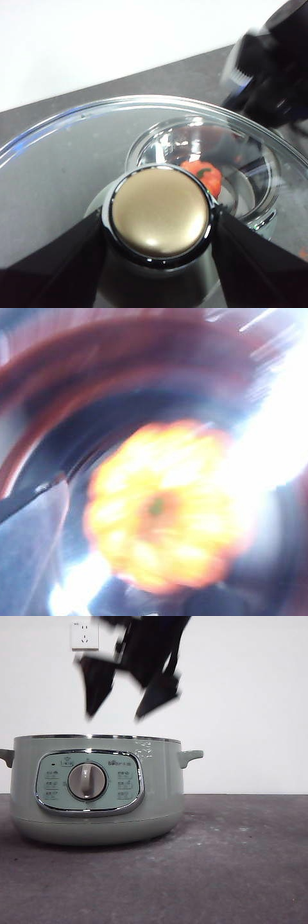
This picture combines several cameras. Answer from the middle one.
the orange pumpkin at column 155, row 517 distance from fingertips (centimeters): 6
